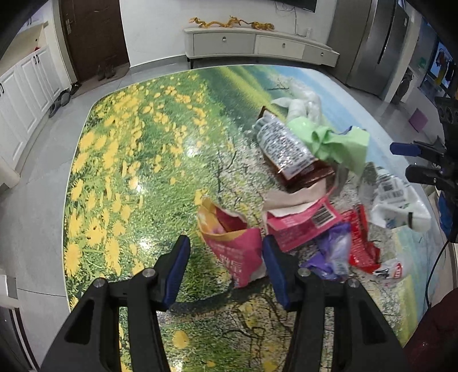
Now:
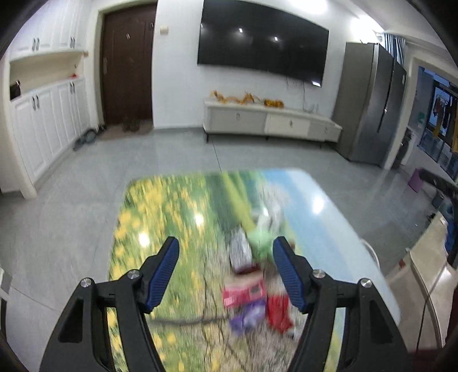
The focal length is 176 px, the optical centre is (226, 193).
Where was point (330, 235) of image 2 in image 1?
[373, 139]
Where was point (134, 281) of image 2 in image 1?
on the gripper
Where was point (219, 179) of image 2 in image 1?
[216, 70]
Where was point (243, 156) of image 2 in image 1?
hidden
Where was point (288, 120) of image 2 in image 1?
[280, 42]
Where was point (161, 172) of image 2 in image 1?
hidden
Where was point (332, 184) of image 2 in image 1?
hidden
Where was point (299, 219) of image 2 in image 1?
[335, 115]
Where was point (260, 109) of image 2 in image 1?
[248, 30]
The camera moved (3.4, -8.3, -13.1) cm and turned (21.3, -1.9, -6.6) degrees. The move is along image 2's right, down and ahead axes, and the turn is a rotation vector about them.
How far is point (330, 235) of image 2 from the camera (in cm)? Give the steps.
Match in image 1: (373, 139)
Lens distortion: too large to triangulate
Depth by eye ≈ 37.0 cm
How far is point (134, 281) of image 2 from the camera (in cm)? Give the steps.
Match in image 1: it moves with the camera, so can't triangulate
Depth by eye ≈ 6.7 cm
